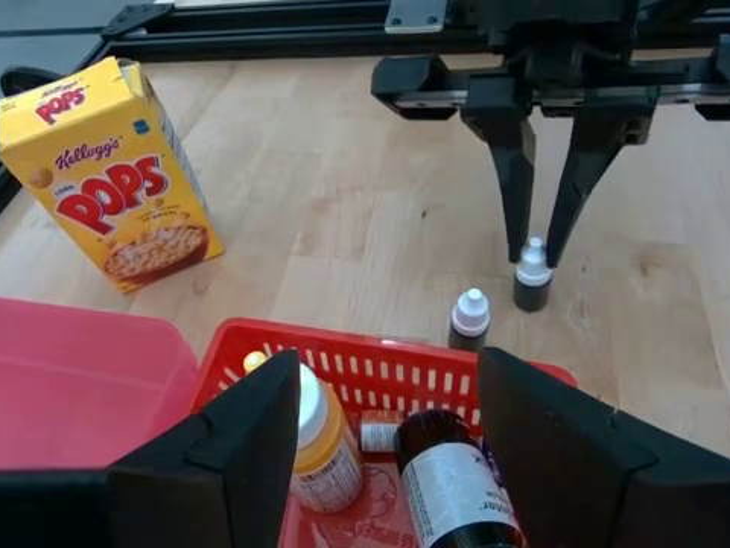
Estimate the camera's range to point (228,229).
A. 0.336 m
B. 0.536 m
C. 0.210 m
A
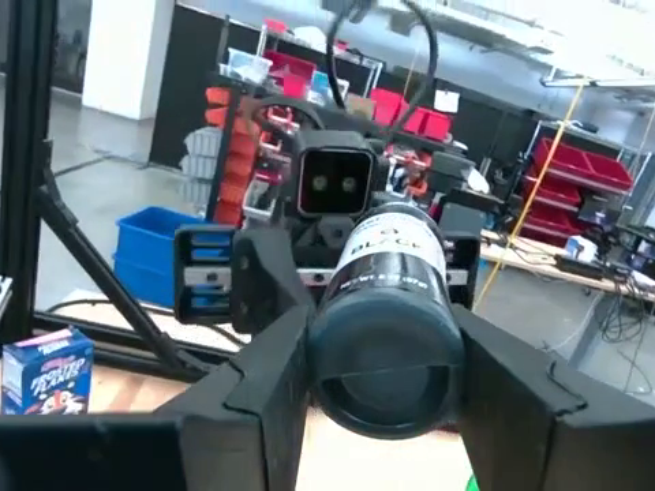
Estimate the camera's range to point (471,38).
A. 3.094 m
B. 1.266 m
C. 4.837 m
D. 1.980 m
C
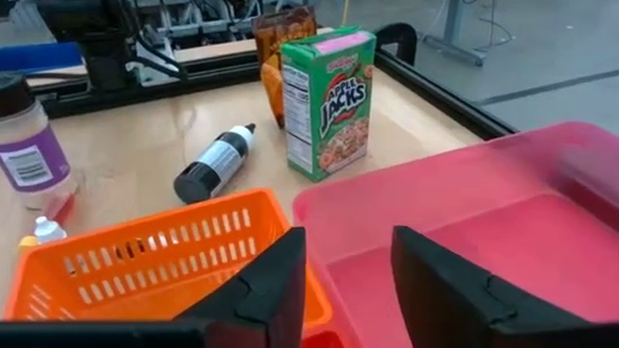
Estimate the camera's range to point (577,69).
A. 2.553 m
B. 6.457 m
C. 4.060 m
A
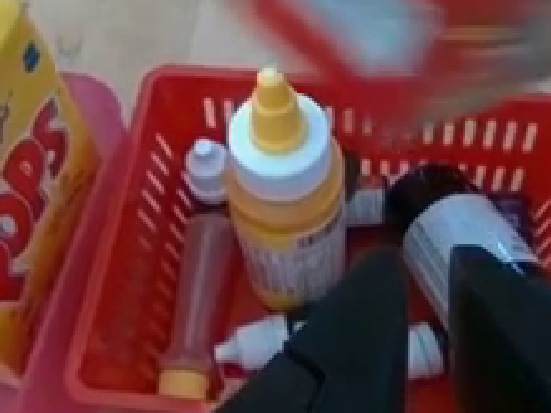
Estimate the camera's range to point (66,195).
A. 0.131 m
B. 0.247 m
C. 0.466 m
B
